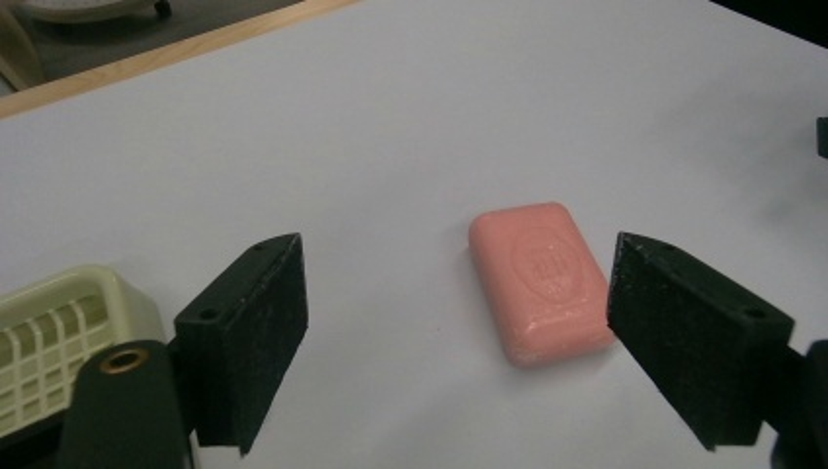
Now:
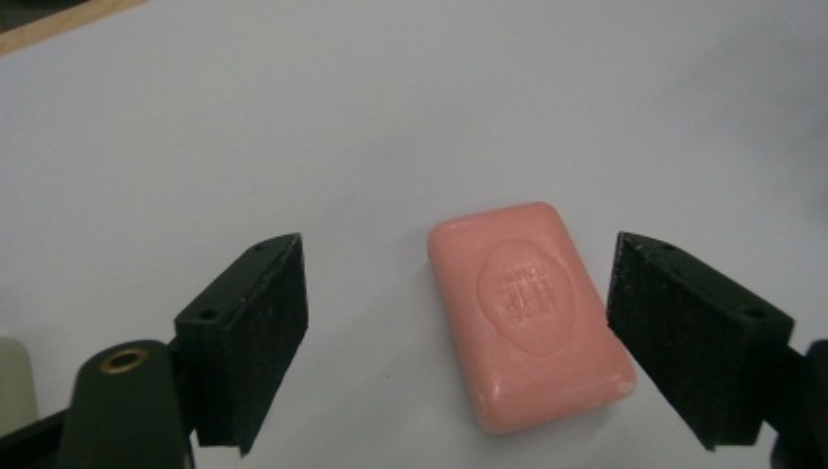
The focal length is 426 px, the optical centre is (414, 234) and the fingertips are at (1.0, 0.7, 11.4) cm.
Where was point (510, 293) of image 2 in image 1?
[535, 262]
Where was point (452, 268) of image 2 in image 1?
[491, 245]
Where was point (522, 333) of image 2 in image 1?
[545, 288]
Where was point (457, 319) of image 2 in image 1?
[495, 280]
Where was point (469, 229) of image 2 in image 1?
[503, 218]
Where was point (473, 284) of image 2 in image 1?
[508, 255]
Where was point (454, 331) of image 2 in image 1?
[490, 292]
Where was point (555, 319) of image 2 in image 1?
[569, 280]
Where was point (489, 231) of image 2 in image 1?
[517, 220]
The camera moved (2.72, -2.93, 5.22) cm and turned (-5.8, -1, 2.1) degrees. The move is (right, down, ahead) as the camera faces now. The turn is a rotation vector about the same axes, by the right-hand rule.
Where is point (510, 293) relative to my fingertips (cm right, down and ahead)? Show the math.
Same point in image 1: (535, 262)
Lens distortion: small
Corrected for the turn = (535, 262) rotated by (5.8, 1, -2.1) degrees = (543, 214)
Parallax in y = 214 - 293 = -79 px
Pixels from centre = 214 - 234 = -20 px
Depth = (focal length * move down - pixels from centre * move ahead) / parallax = (426 * (-2.93) - (-20) * 5.22) / (-79) = (-1248.18 - (-104.4)) / (-79) = -1143.78 / (-79) = 14.5 cm
Right of the camera = (x - centre x) * depth / focal length = (510 - 414) * 14.5 / 426 = 3.3 cm
Down from the camera = (y - centre y) * depth / focal length = (293 - 234) * 14.5 / 426 = 2.0 cm
Offset = (right, down, depth) - fingertips = (3.3, 2.0, 14.5) - (1.0, 0.7, 11.4) = (2.3, 1.3, 3.1) cm
Between the fingers? no
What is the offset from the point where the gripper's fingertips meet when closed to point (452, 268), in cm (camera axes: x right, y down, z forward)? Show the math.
Same point in image 1: (491, 245)
Lens distortion: small
Corrected for the turn = (491, 245) rotated by (5.8, 1, -2.1) degrees = (498, 199)
Parallax in y = 199 - 268 = -69 px
Pixels from centre = 199 - 234 = -35 px
Depth = (focal length * move down - pixels from centre * move ahead) / parallax = (426 * (-2.93) - (-35) * 5.22) / (-69) = (-1248.18 - (-182.7)) / (-69) = -1065.48 / (-69) = 15.4 cm
Right of the camera = (x - centre x) * depth / focal length = (452 - 414) * 15.4 / 426 = 1.4 cm
Down from the camera = (y - centre y) * depth / focal length = (268 - 234) * 15.4 / 426 = 1.2 cm
Offset = (right, down, depth) - fingertips = (1.4, 1.2, 15.4) - (1.0, 0.7, 11.4) = (0.4, 0.5, 4.0) cm
Between the fingers? no
